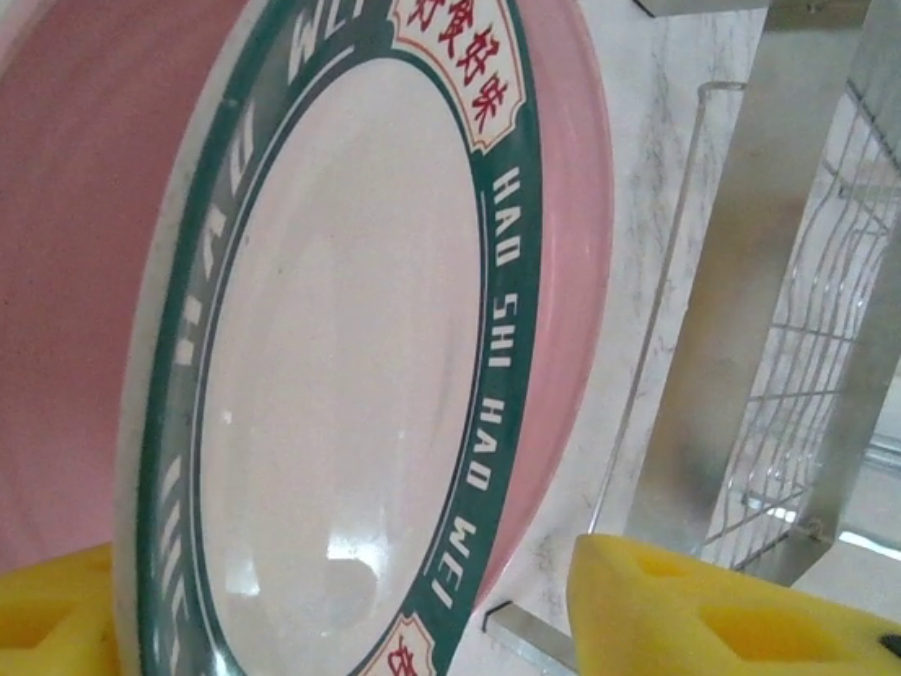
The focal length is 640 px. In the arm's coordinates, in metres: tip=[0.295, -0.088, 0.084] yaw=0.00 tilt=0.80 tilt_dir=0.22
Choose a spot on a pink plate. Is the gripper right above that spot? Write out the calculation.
Pink plate: at (21, 305)
Spot straight below the gripper: (154, 414)
Error right in the picture ~ -0.022 m
Error up in the picture ~ 0.029 m
Picture right, in the arm's axes = (cos(yaw), sin(yaw)) = (cos(0.00), sin(0.00)) = (1.000, 0.000)
Picture up, in the arm's axes = (-sin(yaw), cos(yaw)) = (0.000, 1.000)
Move = error right * picture right + error up * picture up = -0.022 * (1.000, 0.000) + 0.029 * (0.000, 1.000) = (-0.022, 0.029) m
New position = tip + move = (0.295, -0.088) + (-0.022, 0.029) = (0.273, -0.059) m
Length of the move = sqrt((-0.022)**2 + 0.029**2) = 0.036 m
Lined up (within 0.02 m)? 0.036 >= 0.02, so no
